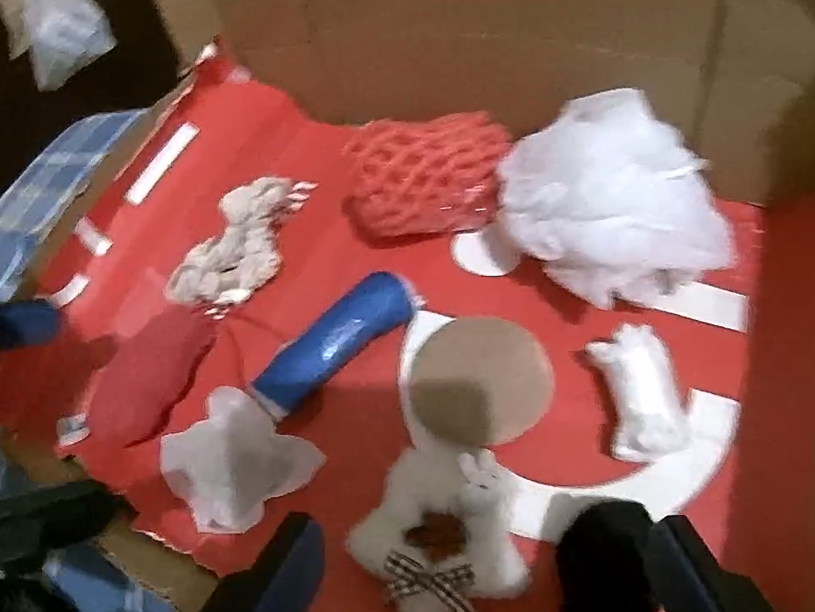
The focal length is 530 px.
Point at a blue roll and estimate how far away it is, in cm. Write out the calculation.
Pixel: (339, 344)
Opposite edges: (260, 398), (407, 284)
Apparent span = sqrt((407 - 260)^2 + (398 - 284)^2) = 186 px
Real span: about 7.5 cm
Depth = focal length * real span / apparent span = 530 * 7.5 / 186 = 21.4 cm
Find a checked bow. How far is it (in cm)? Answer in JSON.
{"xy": [431, 577], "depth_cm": 16.2}
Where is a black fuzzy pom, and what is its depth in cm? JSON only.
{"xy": [603, 565], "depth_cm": 14.7}
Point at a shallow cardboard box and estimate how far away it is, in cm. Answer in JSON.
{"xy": [488, 20], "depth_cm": 20.7}
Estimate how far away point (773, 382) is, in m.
0.191
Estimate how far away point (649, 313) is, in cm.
22.0
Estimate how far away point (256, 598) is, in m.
0.081
